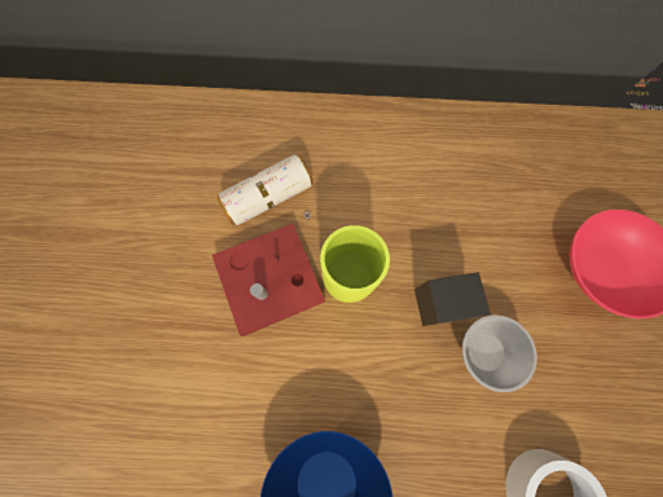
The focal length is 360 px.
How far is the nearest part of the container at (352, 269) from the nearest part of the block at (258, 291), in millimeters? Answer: 8
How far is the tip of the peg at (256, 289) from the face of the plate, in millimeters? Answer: 39
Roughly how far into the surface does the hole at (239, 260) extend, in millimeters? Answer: 4
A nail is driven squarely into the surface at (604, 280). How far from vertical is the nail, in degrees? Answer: 0
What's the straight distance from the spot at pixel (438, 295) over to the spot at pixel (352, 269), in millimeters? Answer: 132
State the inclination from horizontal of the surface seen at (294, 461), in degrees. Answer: 56
